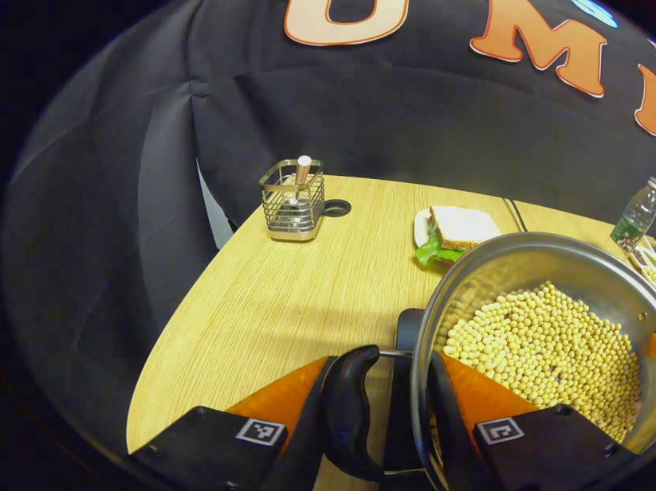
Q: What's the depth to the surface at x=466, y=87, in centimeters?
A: 33.7 cm.
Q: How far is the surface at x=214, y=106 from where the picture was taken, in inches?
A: 20.2 in.
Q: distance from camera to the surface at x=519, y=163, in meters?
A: 0.419 m.
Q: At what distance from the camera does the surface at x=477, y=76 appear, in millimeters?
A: 307 mm.
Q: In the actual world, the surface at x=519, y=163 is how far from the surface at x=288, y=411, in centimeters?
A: 62.8 cm.
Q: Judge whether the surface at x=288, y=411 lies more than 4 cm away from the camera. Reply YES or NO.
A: YES.
